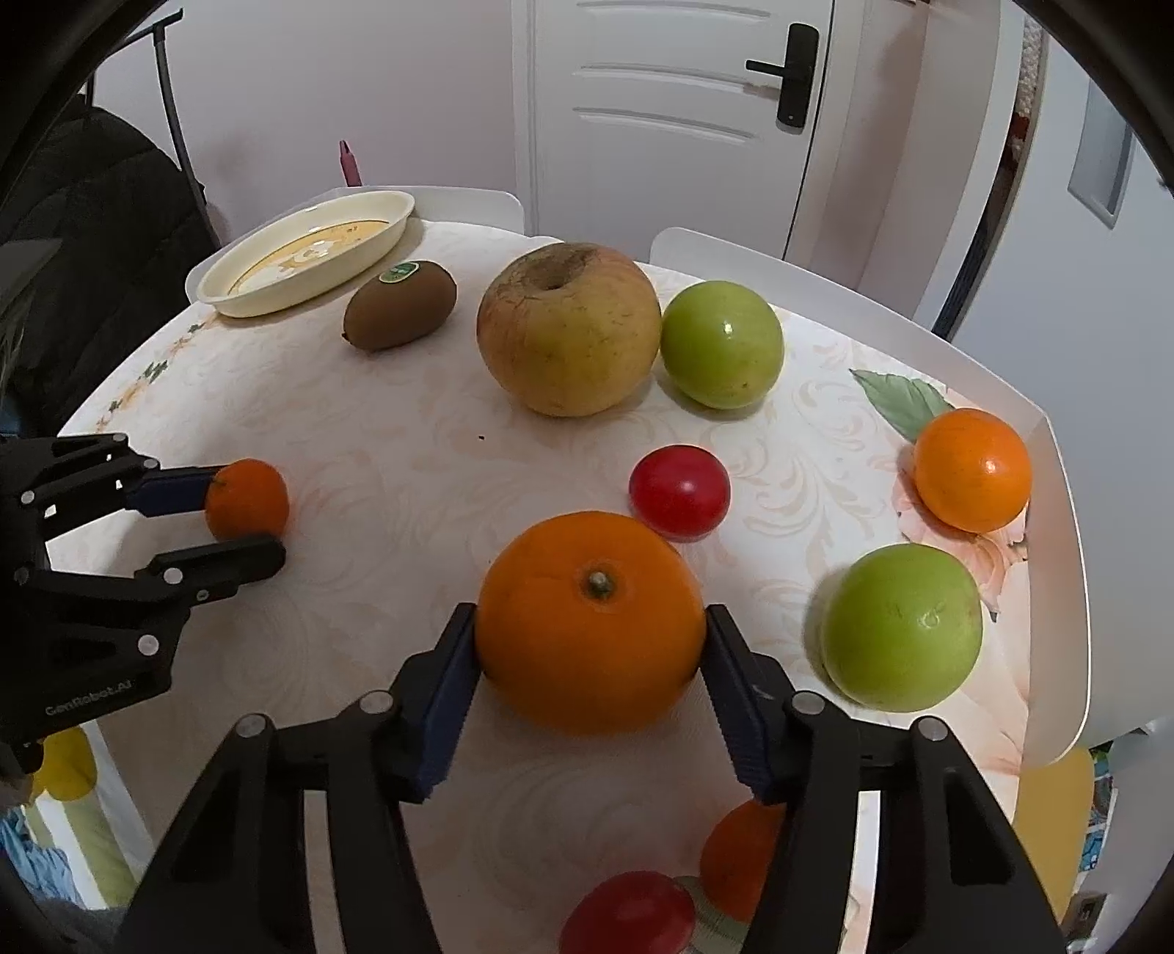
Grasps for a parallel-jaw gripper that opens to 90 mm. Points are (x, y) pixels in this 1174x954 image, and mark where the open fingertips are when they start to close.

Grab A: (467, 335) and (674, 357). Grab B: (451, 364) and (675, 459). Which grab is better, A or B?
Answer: A

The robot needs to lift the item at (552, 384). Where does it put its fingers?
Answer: [[467, 321], [683, 355]]

